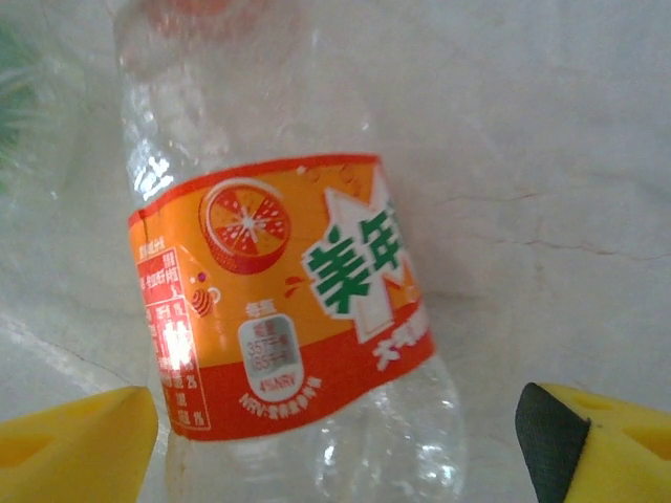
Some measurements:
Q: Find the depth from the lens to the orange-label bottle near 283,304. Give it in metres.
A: I'd say 0.063 metres.
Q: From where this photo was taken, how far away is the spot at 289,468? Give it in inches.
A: I'd say 4.8 inches.
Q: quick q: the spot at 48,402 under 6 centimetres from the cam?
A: no
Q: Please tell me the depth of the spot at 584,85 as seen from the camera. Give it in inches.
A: 4.3 inches, roughly.
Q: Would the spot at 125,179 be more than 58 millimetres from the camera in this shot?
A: yes
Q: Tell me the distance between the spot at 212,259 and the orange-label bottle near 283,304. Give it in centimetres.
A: About 1.3 centimetres apart.
